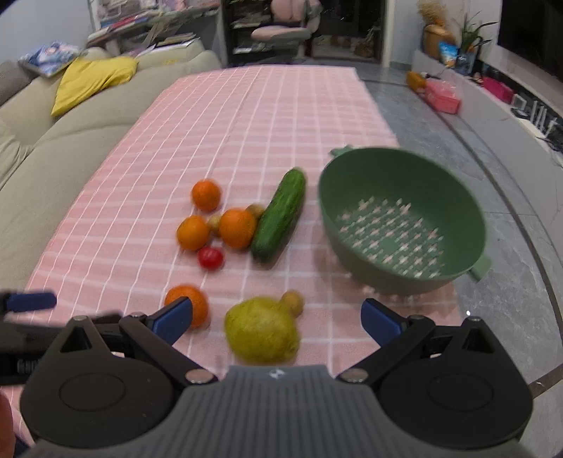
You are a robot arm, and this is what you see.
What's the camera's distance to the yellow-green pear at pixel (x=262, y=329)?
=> roughly 18.9 centimeters
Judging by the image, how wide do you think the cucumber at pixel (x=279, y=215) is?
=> roughly 4.1 centimeters
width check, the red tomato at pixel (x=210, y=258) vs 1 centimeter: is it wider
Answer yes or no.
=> yes
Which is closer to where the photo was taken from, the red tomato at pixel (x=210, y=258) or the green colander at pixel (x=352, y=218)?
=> the red tomato
